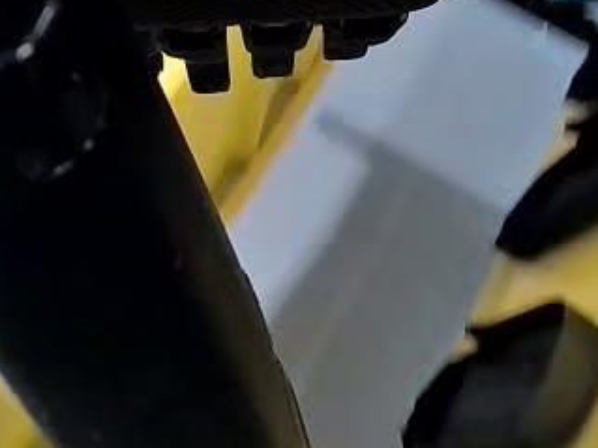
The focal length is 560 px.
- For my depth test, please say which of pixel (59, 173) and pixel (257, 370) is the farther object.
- pixel (257, 370)
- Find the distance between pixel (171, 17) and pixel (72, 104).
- 1 inch
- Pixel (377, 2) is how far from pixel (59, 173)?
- 2 inches
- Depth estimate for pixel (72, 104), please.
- 2 inches
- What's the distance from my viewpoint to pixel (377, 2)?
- 3 inches
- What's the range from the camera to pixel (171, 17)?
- 3 inches
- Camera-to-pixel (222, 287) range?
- 3 inches
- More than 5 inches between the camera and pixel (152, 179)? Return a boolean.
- false
